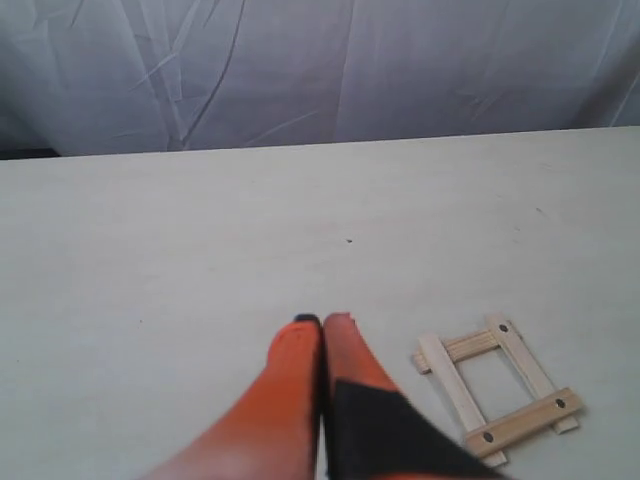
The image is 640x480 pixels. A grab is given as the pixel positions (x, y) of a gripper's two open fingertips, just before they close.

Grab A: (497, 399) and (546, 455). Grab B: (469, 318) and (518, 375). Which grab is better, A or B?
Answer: A

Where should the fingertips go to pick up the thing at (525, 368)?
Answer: [[435, 407], [476, 390]]

